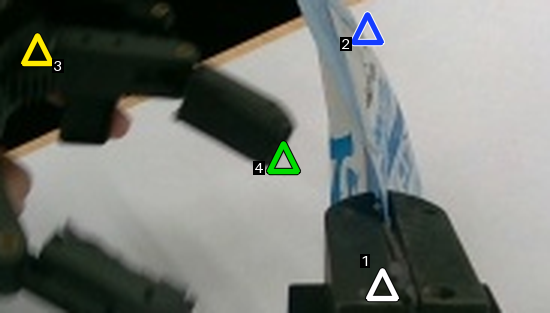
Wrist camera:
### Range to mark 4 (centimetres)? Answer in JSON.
{"estimate_cm": 37.7}

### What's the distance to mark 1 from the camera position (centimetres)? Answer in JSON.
{"estimate_cm": 8.1}

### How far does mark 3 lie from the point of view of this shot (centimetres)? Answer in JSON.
{"estimate_cm": 20.5}

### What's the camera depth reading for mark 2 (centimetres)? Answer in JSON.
{"estimate_cm": 46.8}

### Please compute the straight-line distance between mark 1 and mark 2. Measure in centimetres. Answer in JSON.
{"estimate_cm": 40.5}

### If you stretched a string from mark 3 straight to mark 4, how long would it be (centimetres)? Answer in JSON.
{"estimate_cm": 19.1}

